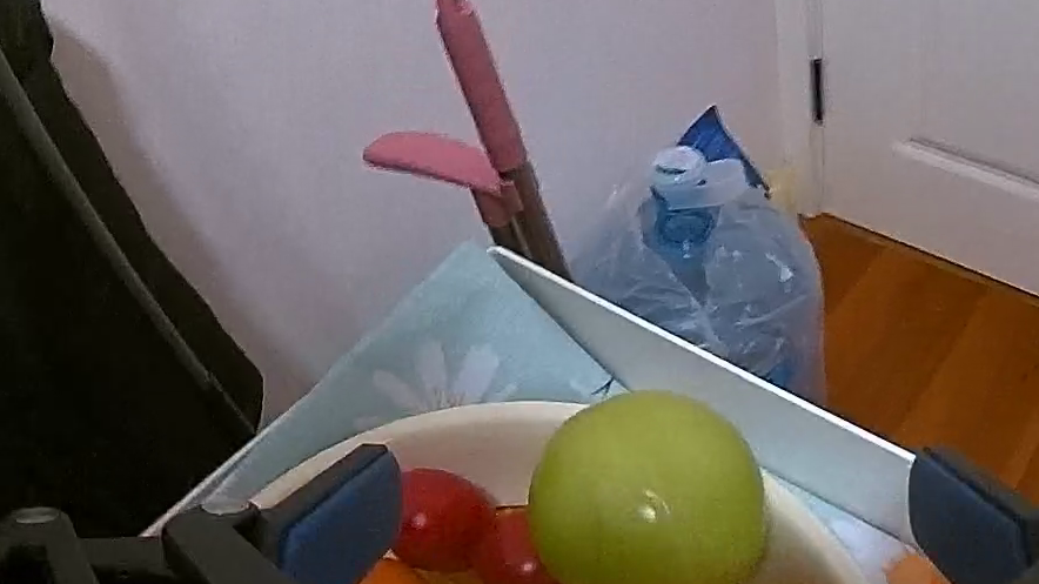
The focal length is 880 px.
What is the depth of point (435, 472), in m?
0.234
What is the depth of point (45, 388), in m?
0.431
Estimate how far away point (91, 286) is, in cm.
46.0
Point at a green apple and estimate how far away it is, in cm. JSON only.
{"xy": [647, 510], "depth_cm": 17.7}
